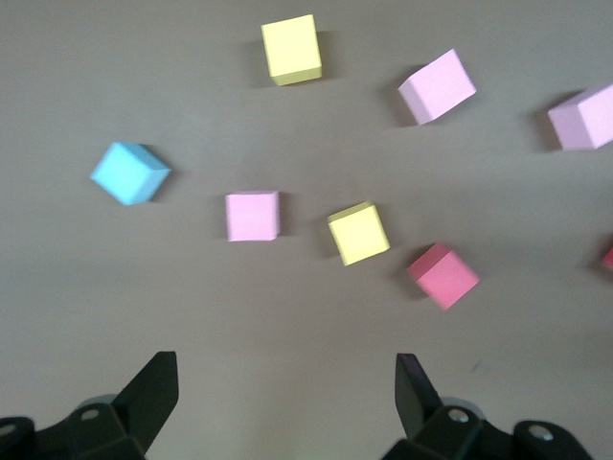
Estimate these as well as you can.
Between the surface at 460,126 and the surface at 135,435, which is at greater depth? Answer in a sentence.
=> Of the surface at 460,126 and the surface at 135,435, the camera is farther from the surface at 460,126.
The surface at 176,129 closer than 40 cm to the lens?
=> no
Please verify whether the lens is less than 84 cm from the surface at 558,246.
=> yes
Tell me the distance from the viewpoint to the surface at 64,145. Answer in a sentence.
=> From the lens, the surface at 64,145 is about 54.2 cm away.
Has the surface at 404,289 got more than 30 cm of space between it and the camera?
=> yes
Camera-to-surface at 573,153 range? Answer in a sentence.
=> The camera is separated from the surface at 573,153 by 52.3 cm.
